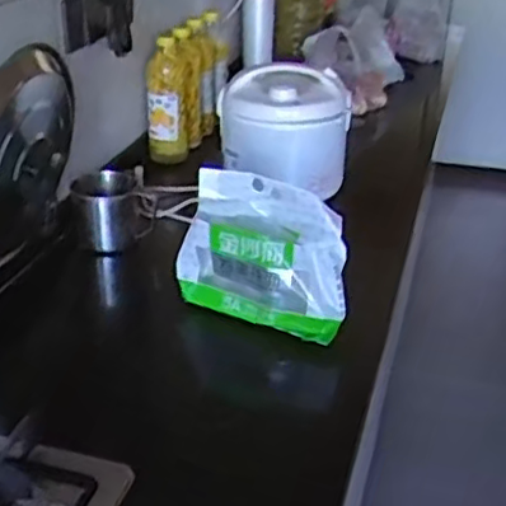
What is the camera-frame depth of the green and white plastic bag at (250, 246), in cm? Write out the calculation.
Opposite edges: (177, 252), (345, 301)
True size across the view ≈ 24.6 cm
Size in pixels = √((345 − 177)² + (301 − 252)²) = 175 px
Focal length ≈ 790 px
Depth = focal length × true size ÷ size in pixels = 790 × 24.6 ÷ 175 = 111.1 cm
